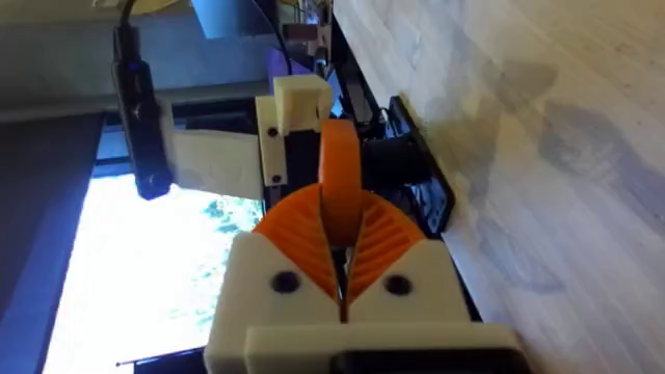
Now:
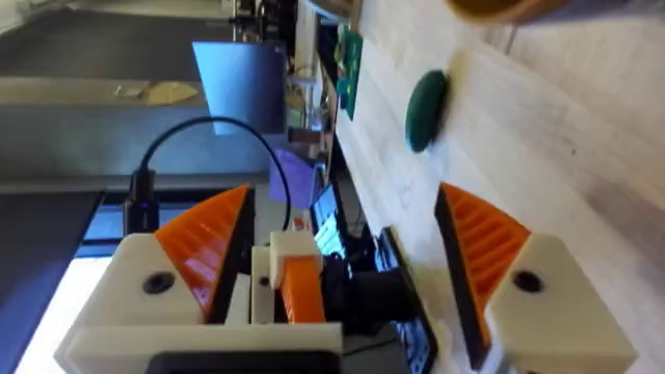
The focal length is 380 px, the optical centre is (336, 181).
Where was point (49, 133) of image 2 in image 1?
[33, 55]
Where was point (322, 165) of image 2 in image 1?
[322, 61]
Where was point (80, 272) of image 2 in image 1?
[100, 192]
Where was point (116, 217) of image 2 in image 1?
[121, 136]
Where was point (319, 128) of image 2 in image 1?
[315, 21]
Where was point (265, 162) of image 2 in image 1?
[264, 69]
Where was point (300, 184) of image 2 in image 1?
hidden
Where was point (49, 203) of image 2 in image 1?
[53, 128]
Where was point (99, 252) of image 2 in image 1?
[114, 171]
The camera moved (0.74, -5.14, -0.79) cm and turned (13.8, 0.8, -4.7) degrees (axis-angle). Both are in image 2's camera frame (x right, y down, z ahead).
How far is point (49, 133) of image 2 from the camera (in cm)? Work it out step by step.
Same point in image 1: (33, 55)
Lens distortion: small
With the camera's turn undone = (33, 55) rotated by (-13.8, -0.8, 4.7) degrees = (49, 127)
Shift in y = 127 - 133 = -6 px, too small to triangulate
Estimated depth ≈ 310.5 cm
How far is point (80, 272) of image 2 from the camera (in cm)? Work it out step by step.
Same point in image 1: (100, 192)
Lens distortion: small
With the camera's turn undone = (100, 192) rotated by (-13.8, -0.8, 4.7) degrees = (81, 266)
Shift in y = 266 - 272 = -6 px, too small to triangulate
Estimated depth ≈ 290.8 cm
